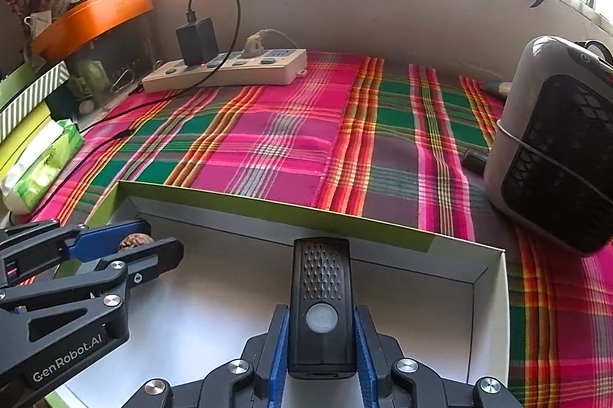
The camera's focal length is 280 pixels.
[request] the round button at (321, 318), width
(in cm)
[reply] 1.3 cm
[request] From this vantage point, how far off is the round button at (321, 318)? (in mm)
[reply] 111 mm
